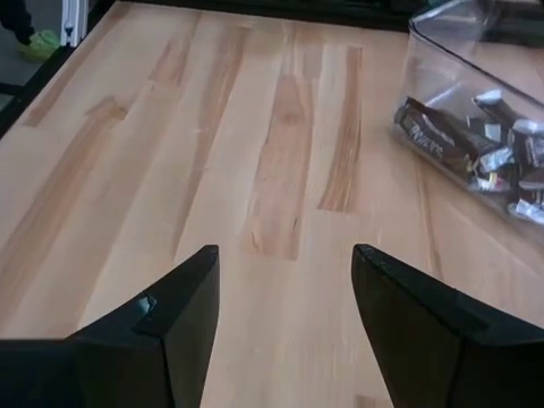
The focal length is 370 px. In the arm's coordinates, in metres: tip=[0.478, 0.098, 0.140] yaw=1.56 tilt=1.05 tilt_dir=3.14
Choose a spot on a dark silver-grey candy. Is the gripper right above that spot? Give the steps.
Dark silver-grey candy: at (467, 141)
Where the gripper would land: (280, 384)
Gap right in the picture ~ 0.156 m
Gap up in the picture ~ 0.176 m
Picture right, in the arm's axes = (cos(yaw), sin(yaw)) = (cos(1.56), sin(1.56)) = (0.011, 1.000)
Picture up, in the arm's axes = (-sin(yaw), cos(yaw)) = (-1.000, 0.011)
Move = gap right * picture right + gap up * picture up = 0.156 * (0.011, 1.000) + 0.176 * (-1.000, 0.011) = (-0.174, 0.158) m
Goal = tip + move = (0.478, 0.098) + (-0.174, 0.158) = (0.304, 0.256) m
Length of the move = sqrt((-0.174)**2 + 0.158**2) = 0.235 m
Lined up (within 0.02 m)? 0.235 >= 0.02, so no
